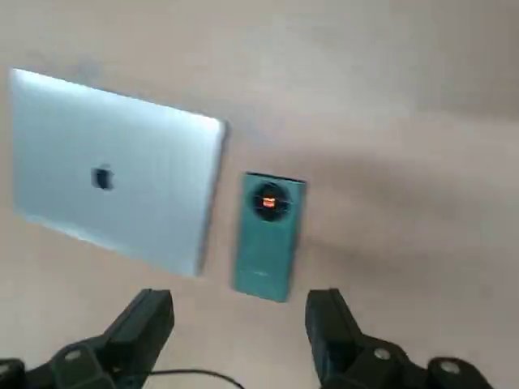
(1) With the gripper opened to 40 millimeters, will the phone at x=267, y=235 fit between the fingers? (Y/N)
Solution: N
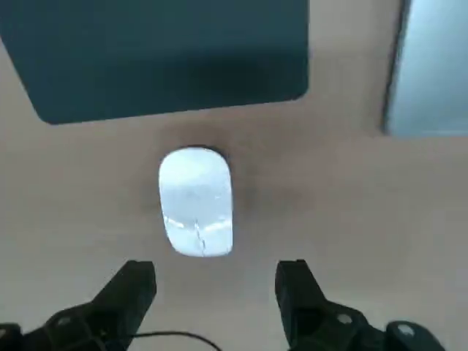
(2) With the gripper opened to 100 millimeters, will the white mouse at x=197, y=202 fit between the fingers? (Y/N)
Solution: Y
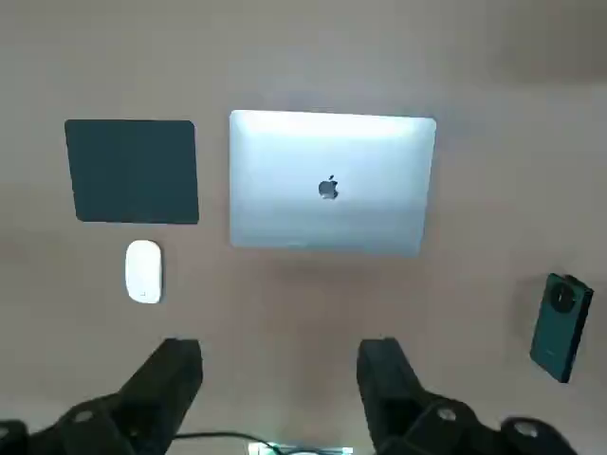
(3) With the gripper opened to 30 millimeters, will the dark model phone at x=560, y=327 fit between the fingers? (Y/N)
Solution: N
